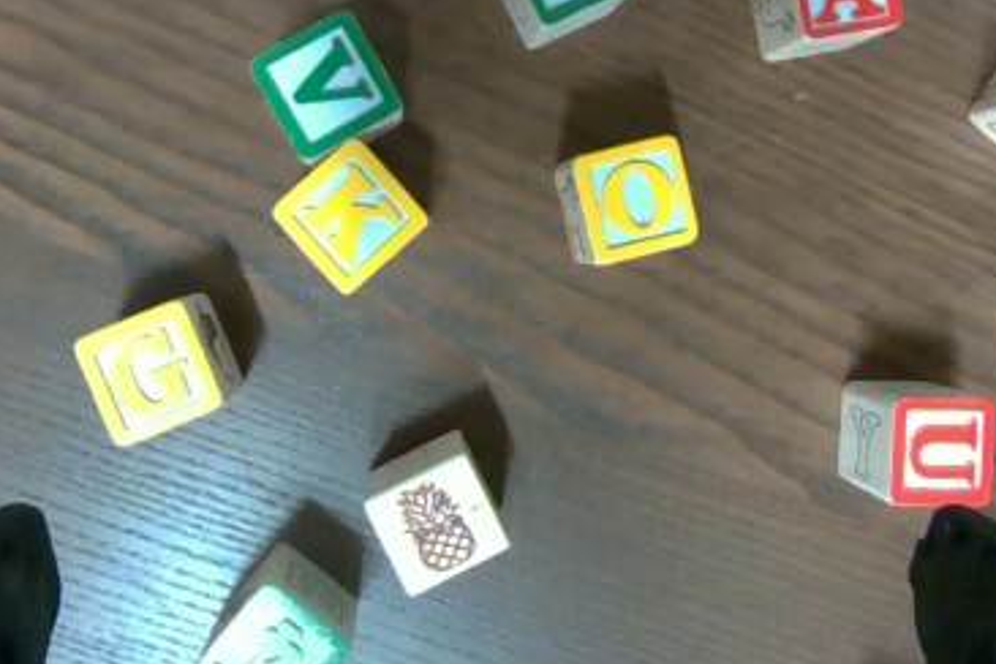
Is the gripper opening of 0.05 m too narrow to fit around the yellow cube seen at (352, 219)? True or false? false
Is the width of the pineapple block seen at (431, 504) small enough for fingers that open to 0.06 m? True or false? true
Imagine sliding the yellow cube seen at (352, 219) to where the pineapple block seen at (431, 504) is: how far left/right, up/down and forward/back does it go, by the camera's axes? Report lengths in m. right by 0.020, down by 0.075, forward by 0.002
